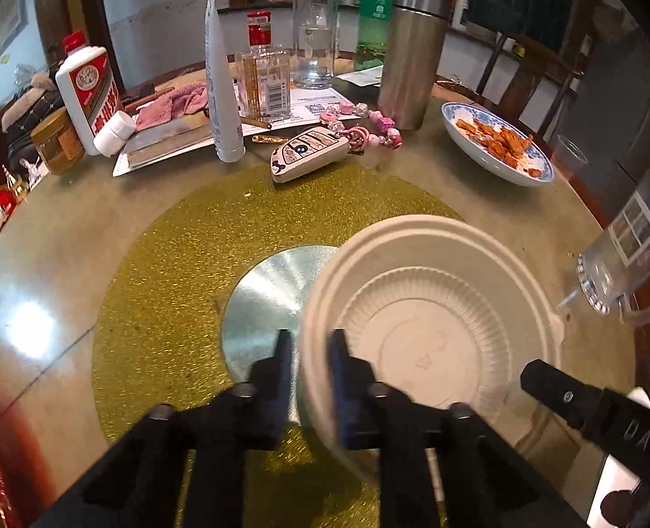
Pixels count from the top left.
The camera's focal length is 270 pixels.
camera to the spot at pixel <398, 102> distance pls
a: 17.1 cm
b: 78.7 cm
c: 47.3 cm
d: 28.4 cm

d

Which one is more distant from the lens: the spot at pixel <381, 430> or the spot at pixel <476, 320>?
a: the spot at pixel <476, 320>
b: the spot at pixel <381, 430>

a

Could you tell me how far apart the spot at pixel <474, 69> and the spot at pixel <476, 320> really are?
a: 225.2 cm
b: 138.2 cm

b

please estimate depth for the spot at pixel <474, 69>
a: 154.0 cm
b: 54.4 cm
c: 91.5 cm

c

Quick one: depth of the spot at pixel <247, 87>?
a: 193.8 cm
b: 97.8 cm
c: 24.9 cm
d: 49.3 cm

c

Which is nearer in depth, the spot at pixel <500, 283> or the spot at pixel <353, 94>?
a: the spot at pixel <500, 283>
b: the spot at pixel <353, 94>

a

